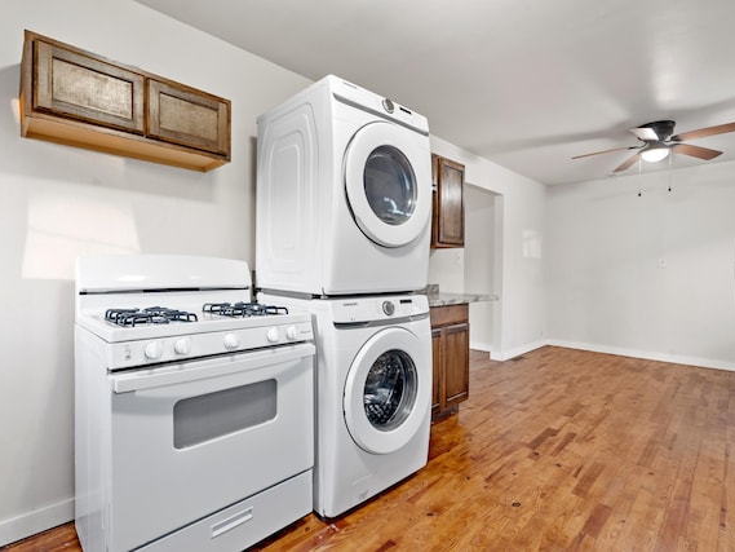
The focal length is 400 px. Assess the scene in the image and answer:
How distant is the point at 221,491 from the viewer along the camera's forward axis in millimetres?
1463

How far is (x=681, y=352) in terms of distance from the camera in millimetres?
5027

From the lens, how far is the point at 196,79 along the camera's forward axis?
7.20 ft

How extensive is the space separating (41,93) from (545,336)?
630cm

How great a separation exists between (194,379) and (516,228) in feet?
15.7

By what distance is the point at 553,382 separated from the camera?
4.10 m

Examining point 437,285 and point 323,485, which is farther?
point 437,285

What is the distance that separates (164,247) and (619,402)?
12.4ft

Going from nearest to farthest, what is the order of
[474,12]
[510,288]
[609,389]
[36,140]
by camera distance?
1. [36,140]
2. [474,12]
3. [609,389]
4. [510,288]

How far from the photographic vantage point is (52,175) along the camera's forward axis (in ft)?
5.74

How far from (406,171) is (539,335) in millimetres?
4704

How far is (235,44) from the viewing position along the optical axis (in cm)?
234

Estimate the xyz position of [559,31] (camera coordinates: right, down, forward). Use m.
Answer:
(1.05, -1.33, 2.17)

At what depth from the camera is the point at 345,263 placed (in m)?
1.82

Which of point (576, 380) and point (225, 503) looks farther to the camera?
point (576, 380)

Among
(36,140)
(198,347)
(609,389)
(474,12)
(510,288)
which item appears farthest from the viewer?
(510,288)

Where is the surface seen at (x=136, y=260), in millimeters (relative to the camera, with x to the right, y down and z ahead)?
(-1091, -73, 1868)

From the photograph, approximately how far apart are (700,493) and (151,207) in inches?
126

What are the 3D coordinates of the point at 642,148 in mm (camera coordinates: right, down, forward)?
(2560, -1191, 3696)

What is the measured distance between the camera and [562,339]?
19.6 feet

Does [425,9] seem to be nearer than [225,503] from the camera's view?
No

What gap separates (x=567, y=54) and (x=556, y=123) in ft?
3.93

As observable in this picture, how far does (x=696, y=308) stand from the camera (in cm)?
491
